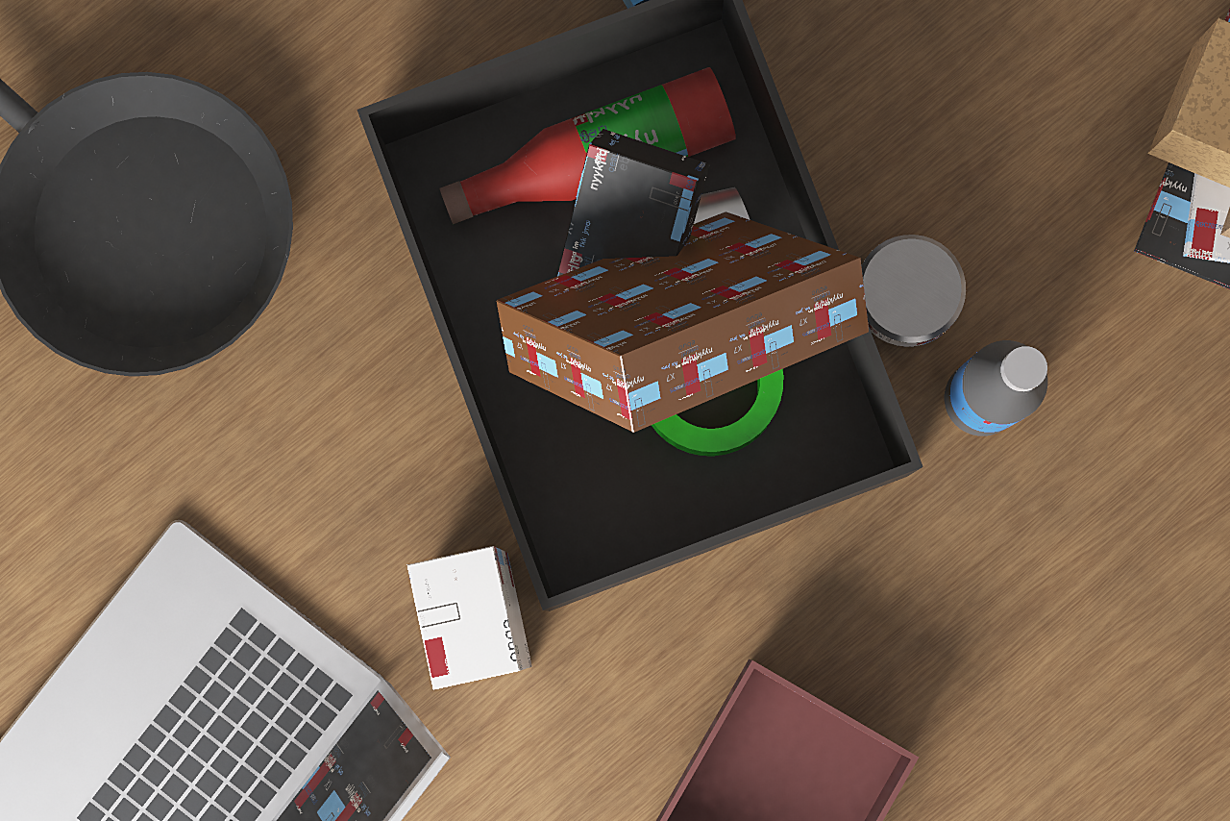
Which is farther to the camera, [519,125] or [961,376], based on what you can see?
[519,125]

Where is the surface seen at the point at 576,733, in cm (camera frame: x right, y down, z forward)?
(-3.0, 25.2, 193.5)

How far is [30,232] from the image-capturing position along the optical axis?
196.8cm

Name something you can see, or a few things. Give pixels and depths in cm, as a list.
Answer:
- pan [139,222]: 197.1 cm
- box [683,320]: 171.0 cm

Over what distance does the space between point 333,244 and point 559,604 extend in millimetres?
358

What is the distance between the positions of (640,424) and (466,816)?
16.08 inches

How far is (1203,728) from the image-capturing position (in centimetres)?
192.7

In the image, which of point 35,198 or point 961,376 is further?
point 35,198

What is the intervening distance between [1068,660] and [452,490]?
0.500 m

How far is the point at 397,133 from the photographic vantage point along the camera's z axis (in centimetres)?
195.1

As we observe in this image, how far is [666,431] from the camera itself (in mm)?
1903

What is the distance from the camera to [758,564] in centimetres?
194.4

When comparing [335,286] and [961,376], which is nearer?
[961,376]

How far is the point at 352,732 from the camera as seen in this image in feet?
6.252

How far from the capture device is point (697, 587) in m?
1.943

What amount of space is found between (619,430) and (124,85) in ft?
1.557

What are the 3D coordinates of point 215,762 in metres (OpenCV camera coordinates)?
(-0.310, 0.274, 1.924)

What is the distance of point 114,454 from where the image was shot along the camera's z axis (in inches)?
77.15
